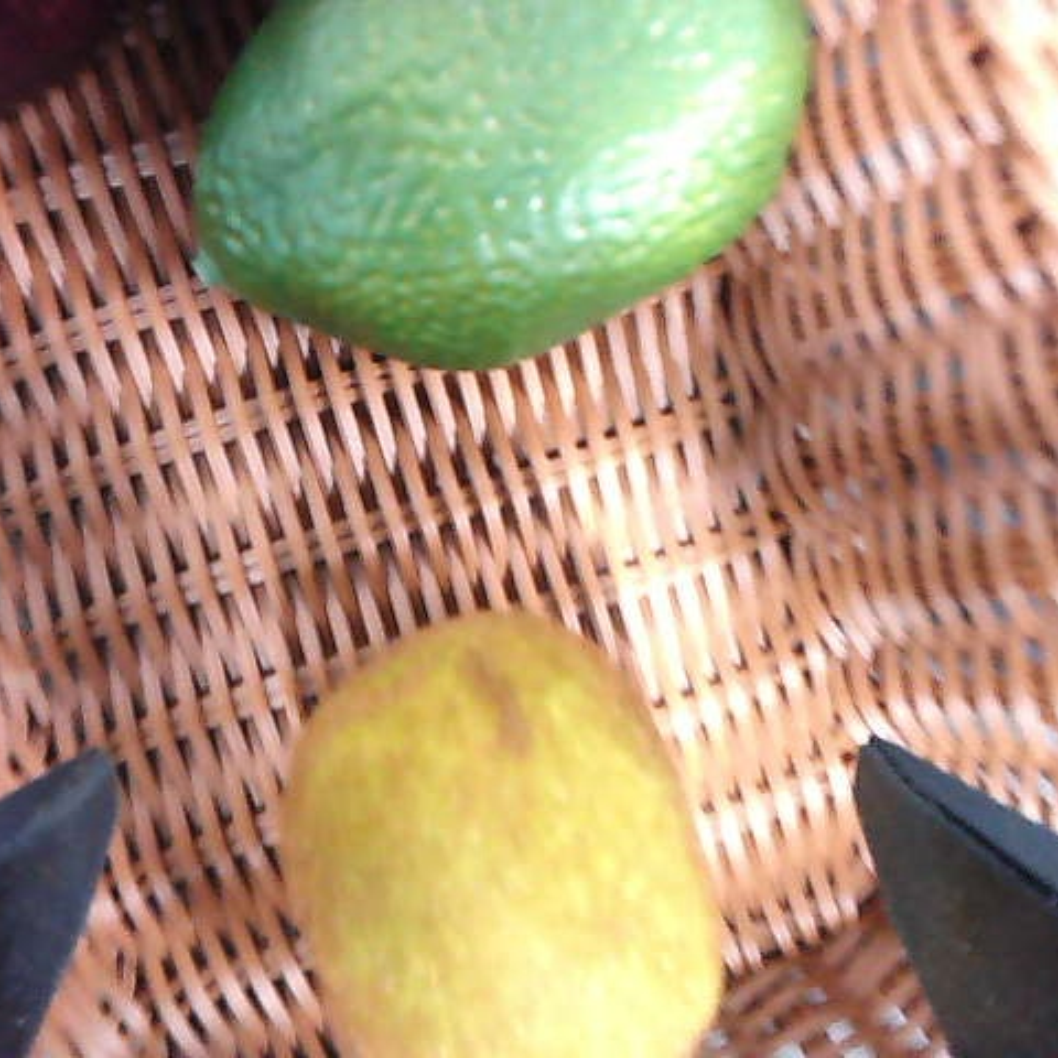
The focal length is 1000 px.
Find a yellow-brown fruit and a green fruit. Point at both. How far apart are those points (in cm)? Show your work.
Yellow-brown fruit: at (497, 847), depth ~ 12.6 cm
Green fruit: at (497, 179), depth ~ 12.3 cm
Gap across the image ~ 8.3 cm
Depth gap = 12.6 - 12.3 = 0.3 cm
Straight-line distance = sqrt(gap across the image**2 + depth gap**2) = sqrt(8.3**2 + 0.3**2) = 8.3 cm
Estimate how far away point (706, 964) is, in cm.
13.8
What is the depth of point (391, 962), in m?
0.126
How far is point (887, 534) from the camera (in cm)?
15.5
